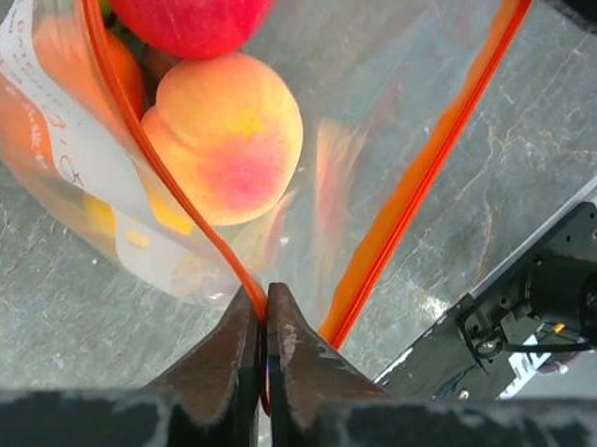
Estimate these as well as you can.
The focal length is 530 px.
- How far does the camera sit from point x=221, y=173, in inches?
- 8.9 in
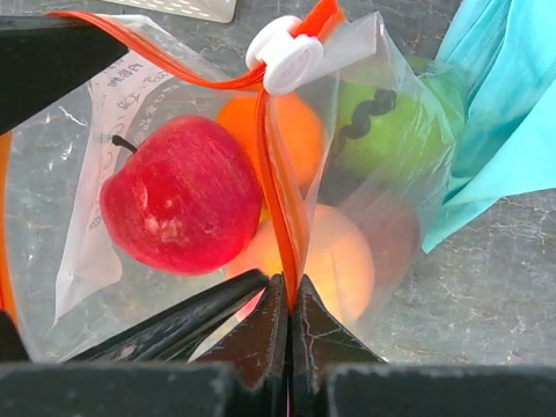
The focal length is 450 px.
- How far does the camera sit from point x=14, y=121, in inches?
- 6.0 in
